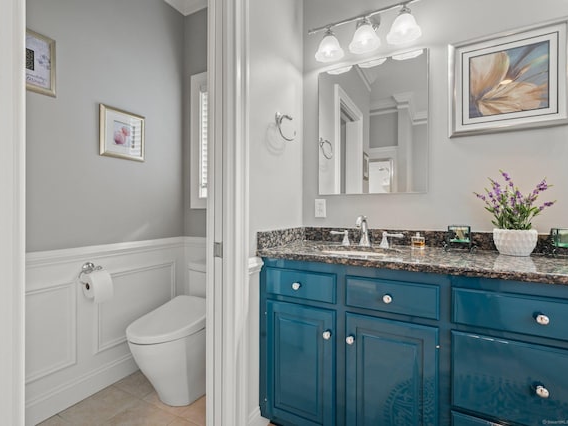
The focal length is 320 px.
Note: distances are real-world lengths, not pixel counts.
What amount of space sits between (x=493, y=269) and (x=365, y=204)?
883mm

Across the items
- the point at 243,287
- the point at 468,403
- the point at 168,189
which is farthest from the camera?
the point at 168,189

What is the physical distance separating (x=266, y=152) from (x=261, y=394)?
49.1 inches

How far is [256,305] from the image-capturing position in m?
1.62

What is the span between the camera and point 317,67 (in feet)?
6.90

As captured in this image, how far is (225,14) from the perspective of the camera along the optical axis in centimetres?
143

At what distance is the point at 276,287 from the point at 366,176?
88 centimetres

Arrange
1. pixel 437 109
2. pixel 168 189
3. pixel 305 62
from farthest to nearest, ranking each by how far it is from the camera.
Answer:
pixel 168 189 → pixel 305 62 → pixel 437 109

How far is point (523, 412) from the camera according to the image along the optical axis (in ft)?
3.72

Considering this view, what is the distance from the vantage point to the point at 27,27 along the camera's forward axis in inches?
64.5

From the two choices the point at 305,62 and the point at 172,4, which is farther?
the point at 172,4

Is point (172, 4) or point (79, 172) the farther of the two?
point (172, 4)

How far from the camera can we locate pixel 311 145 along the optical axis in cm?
213

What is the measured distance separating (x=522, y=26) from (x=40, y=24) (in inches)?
97.1

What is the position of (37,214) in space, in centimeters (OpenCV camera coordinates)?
(-132, 1, 169)

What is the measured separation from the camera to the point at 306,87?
7.03ft

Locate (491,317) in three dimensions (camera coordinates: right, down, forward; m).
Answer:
(0.73, 0.37, 1.17)

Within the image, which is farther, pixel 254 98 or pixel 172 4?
pixel 172 4

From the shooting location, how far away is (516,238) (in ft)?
4.80

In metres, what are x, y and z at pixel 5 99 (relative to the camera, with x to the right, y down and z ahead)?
(-0.60, -0.24, 0.68)

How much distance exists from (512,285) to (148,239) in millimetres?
2171

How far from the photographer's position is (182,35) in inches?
105

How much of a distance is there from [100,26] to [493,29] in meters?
2.26
